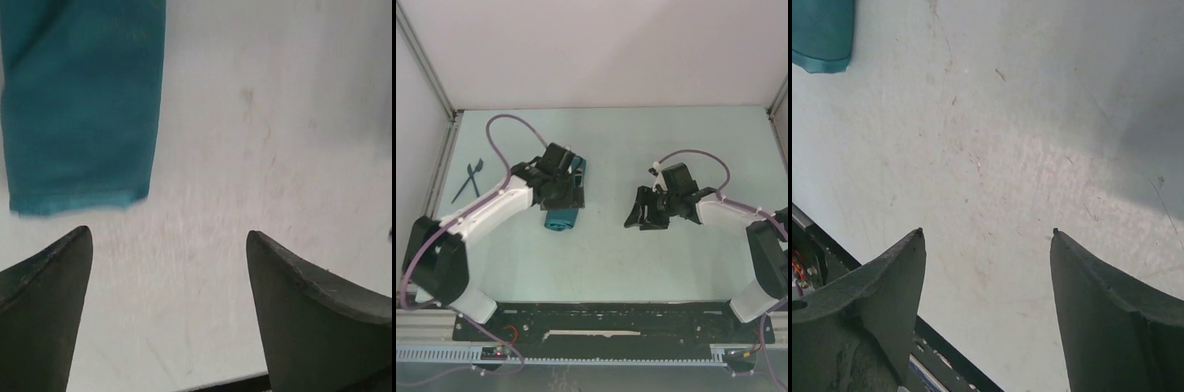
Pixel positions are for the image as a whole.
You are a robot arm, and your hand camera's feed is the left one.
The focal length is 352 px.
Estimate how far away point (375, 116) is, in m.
0.263
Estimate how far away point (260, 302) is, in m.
0.127
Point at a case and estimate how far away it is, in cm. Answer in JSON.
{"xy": [81, 107], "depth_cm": 20.0}
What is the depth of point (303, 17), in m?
0.226
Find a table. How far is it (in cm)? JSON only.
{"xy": [313, 121], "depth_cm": 25.4}
